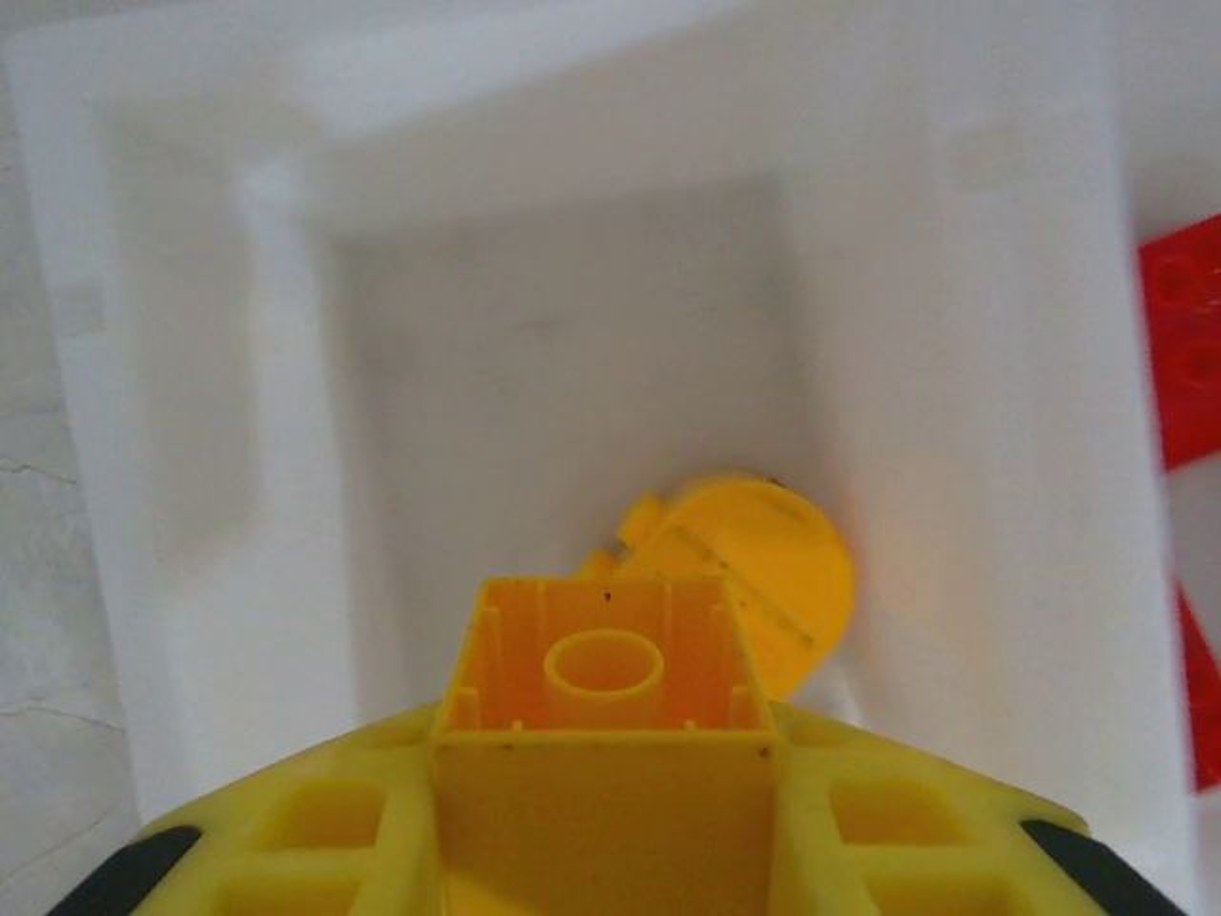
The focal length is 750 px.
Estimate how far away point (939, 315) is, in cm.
9.2
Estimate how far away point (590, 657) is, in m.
0.091
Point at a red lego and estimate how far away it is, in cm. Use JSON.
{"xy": [1179, 266], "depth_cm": 13.8}
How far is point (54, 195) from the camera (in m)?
0.093
